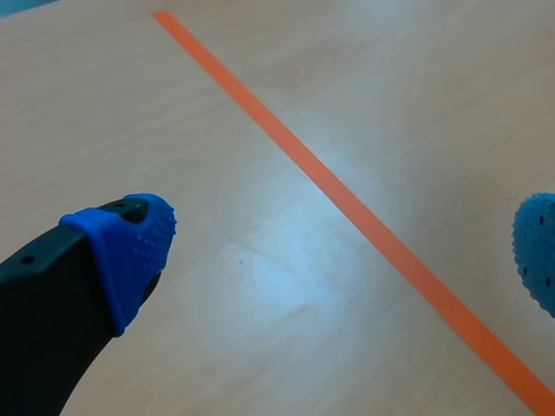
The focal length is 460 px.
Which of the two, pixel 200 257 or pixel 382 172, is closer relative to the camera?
pixel 200 257

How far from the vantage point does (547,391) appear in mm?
275

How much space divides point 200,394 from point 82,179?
20.3 centimetres

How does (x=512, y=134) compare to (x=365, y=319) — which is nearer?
(x=365, y=319)

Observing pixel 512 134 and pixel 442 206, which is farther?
pixel 512 134

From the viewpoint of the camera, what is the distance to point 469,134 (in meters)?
0.398

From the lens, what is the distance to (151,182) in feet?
1.239

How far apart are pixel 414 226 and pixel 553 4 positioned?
0.381m

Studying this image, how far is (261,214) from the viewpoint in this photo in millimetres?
357

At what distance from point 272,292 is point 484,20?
403 mm

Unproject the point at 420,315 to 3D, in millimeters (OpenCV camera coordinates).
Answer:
(98, 73, 306)

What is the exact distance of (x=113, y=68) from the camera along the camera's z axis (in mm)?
461

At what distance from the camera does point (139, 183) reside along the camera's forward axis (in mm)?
377

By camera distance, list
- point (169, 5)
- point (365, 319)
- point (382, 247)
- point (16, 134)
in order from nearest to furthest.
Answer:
point (365, 319)
point (382, 247)
point (16, 134)
point (169, 5)

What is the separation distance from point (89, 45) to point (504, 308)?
464 millimetres

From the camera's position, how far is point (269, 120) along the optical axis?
0.415m

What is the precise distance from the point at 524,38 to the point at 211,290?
430 millimetres

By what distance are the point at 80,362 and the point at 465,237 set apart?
30.9 cm

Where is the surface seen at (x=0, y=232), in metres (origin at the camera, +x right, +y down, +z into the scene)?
(-0.209, 0.018, 0.356)

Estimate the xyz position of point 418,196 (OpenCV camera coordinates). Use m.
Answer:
(0.114, -0.009, 0.362)

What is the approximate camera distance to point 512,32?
1.579 feet

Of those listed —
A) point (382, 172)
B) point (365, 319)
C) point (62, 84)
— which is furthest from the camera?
point (62, 84)

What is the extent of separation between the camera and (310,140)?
0.399 m
